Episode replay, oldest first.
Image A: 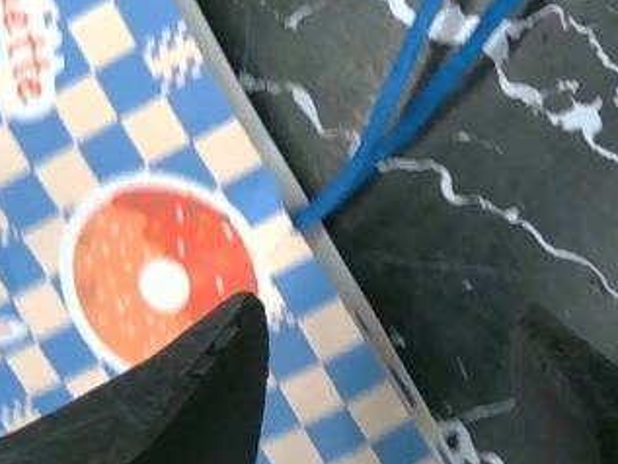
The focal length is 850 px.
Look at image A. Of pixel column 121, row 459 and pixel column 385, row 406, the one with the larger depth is pixel column 385, row 406.
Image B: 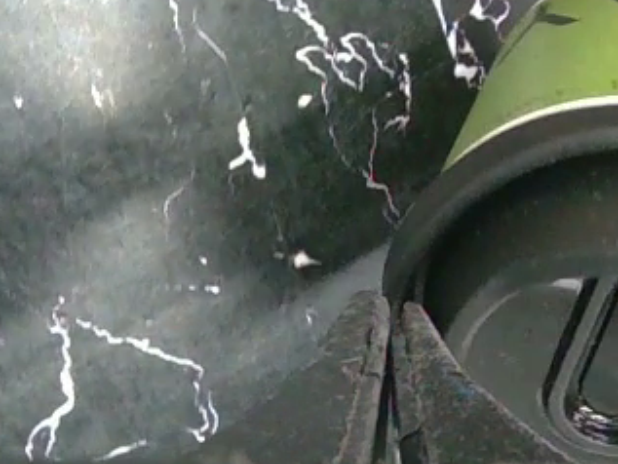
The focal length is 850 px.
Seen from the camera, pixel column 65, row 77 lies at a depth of 18.7 cm.
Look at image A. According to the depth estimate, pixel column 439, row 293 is 21.1 cm from the camera.
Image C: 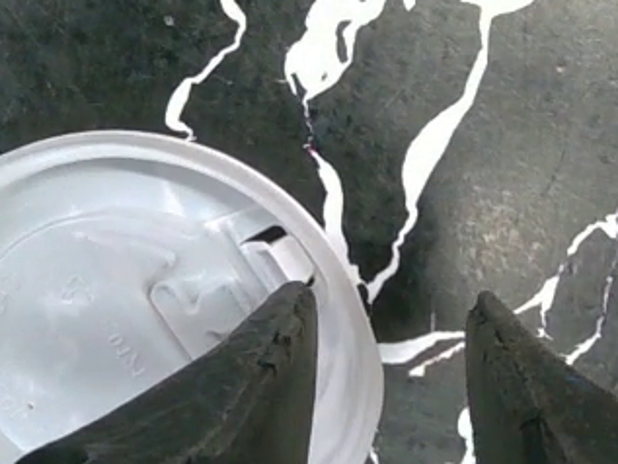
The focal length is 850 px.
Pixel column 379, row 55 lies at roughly 15.7 cm from the camera.
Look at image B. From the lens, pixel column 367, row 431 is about 8.8 cm away.
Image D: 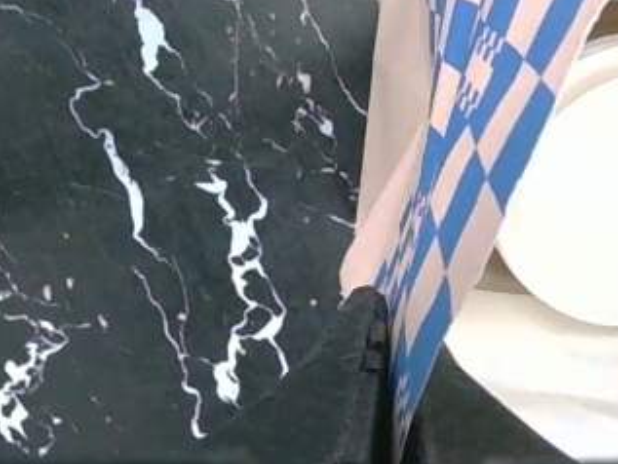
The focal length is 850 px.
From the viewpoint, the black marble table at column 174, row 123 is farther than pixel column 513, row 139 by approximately 28.9 cm.
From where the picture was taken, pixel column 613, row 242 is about 24.3 cm away.
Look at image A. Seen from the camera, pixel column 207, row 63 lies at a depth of 18.5 cm.
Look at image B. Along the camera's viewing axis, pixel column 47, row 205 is 19.3 cm out.
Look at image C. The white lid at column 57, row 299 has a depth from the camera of 16.6 cm.
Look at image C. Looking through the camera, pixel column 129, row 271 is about 16.5 cm away.
